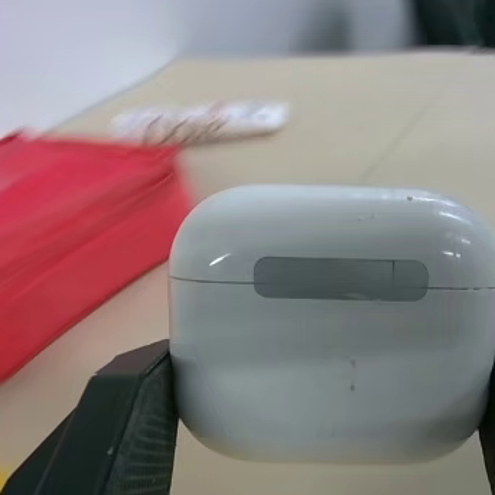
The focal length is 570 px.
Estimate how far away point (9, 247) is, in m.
0.34
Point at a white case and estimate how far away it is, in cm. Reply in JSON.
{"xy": [335, 308], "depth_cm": 8.5}
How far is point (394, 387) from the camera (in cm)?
8.7
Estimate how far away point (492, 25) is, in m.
0.91
